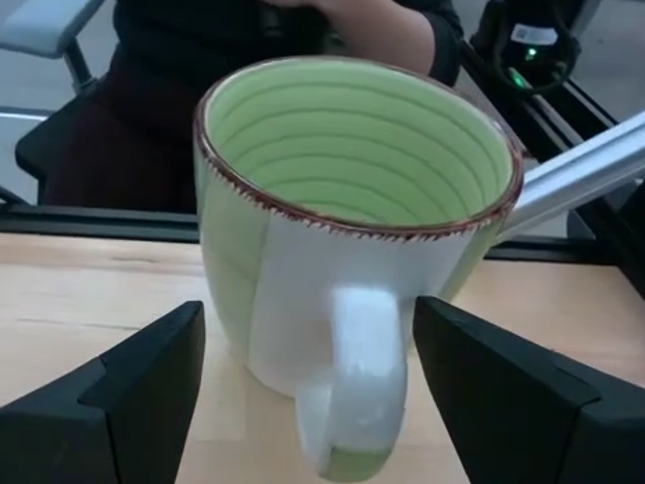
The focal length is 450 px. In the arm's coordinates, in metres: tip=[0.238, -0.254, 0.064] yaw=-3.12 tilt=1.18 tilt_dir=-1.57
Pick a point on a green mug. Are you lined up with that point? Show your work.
Green mug: at (353, 236)
Going straight down, the gripper lands at: (286, 450)
Error right in the image ~ 0.008 m
Error up in the image ~ 0.009 m
Image right, in the arm's axes = (cos(yaw), sin(yaw)) = (cos(-3.12), sin(-3.12)) = (-1.000, -0.022)
Image up, in the arm's axes = (-sin(yaw), cos(yaw)) = (0.022, -1.000)
Move = error right * image right + error up * image up = 0.008 * (-1.000, -0.022) + 0.009 * (0.022, -1.000) = (-0.008, -0.009) m
New position = tip + move = (0.238, -0.254) + (-0.008, -0.009) = (0.230, -0.263) m
Length of the move = sqrt((-0.008)**2 + (-0.009)**2) = 0.012 m
Lined up (within 0.02 m)? 0.012 < 0.02, so yes
